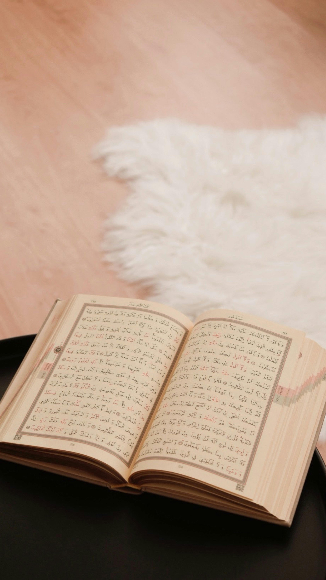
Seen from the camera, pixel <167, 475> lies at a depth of 72.7 centimetres.
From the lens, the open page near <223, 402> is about 74.7 centimetres away.
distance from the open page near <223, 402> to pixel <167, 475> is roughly 8.5 centimetres
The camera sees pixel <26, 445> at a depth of 75.6 centimetres.
